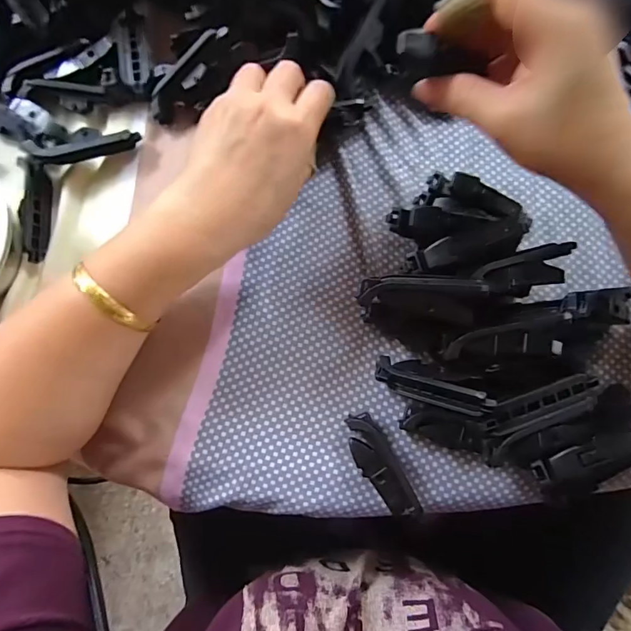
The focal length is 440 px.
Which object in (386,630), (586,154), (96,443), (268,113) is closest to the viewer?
(586,154)

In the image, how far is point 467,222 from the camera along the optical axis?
0.26 metres

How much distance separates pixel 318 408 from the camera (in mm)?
285

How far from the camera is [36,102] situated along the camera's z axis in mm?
325

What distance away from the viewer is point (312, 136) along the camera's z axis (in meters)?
0.26

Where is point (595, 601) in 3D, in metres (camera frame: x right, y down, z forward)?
(0.302, 0.309, 0.461)

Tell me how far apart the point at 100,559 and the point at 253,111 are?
1142 millimetres

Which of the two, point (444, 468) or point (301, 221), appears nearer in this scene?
point (444, 468)

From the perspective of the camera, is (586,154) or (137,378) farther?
(137,378)

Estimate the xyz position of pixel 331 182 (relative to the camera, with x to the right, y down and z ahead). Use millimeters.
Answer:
(11, -94, 315)

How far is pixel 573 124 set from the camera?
7.85 inches

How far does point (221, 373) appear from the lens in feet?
0.95

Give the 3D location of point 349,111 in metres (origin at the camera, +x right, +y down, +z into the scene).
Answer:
(0.023, -0.139, 0.303)

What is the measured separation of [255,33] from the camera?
297 millimetres

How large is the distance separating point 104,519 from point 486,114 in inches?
45.94

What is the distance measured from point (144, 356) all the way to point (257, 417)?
0.09 m

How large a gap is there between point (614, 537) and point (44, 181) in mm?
615

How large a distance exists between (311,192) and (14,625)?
284mm

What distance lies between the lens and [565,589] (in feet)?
1.61

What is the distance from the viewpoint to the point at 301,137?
0.25m

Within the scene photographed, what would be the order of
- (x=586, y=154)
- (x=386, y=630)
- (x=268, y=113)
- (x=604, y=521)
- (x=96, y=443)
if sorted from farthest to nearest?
1. (x=604, y=521)
2. (x=96, y=443)
3. (x=386, y=630)
4. (x=268, y=113)
5. (x=586, y=154)

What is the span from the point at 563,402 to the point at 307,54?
27.6 centimetres

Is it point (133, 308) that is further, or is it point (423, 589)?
point (423, 589)
